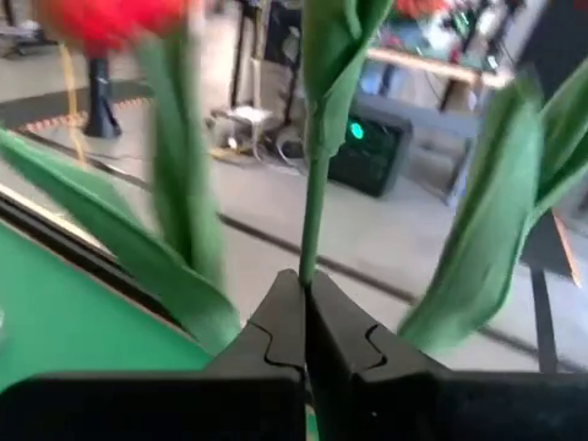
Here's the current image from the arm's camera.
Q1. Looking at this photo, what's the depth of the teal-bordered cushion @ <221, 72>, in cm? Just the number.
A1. Teal-bordered cushion not visible.

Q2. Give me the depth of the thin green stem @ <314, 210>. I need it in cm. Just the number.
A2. 10

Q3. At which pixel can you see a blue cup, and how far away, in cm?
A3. Not visible.

